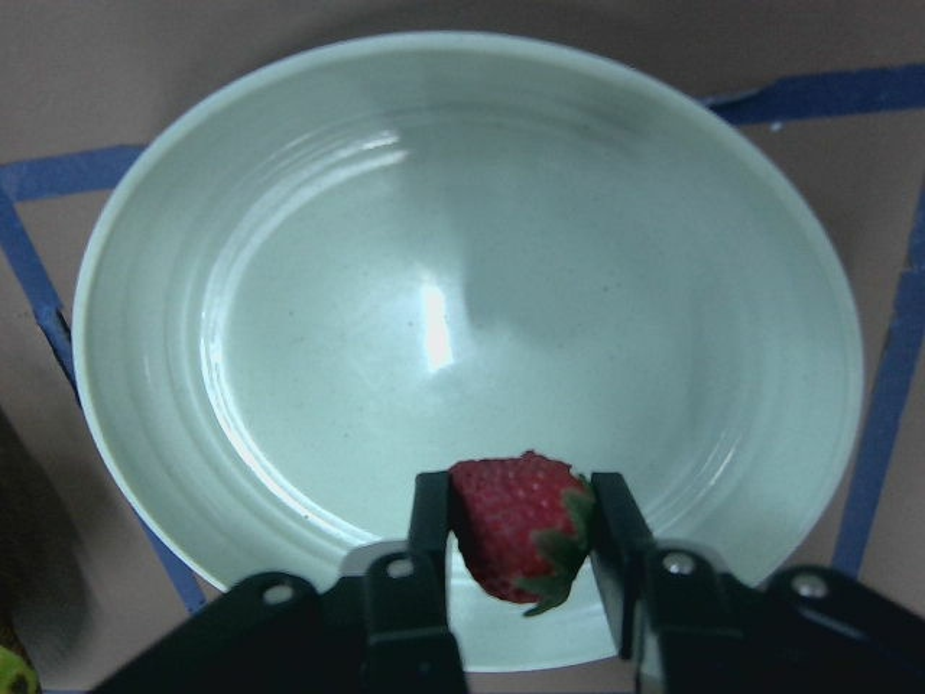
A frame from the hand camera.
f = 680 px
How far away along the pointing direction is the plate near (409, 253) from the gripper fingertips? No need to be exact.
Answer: The plate near (409, 253): 2 centimeters.
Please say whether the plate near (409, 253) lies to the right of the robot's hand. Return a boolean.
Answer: False
